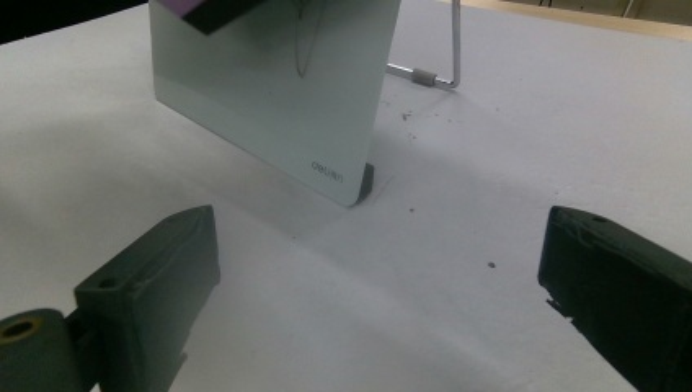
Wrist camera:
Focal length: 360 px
From the lens, the surface at <227, 361> is about 13.2 centimeters away.
Checking the surface at <593, 304> against the surface at <576, 146>, the farther from the camera turns out to be the surface at <576, 146>.
The surface at <129, 51> sits 38.3 centimeters from the camera.
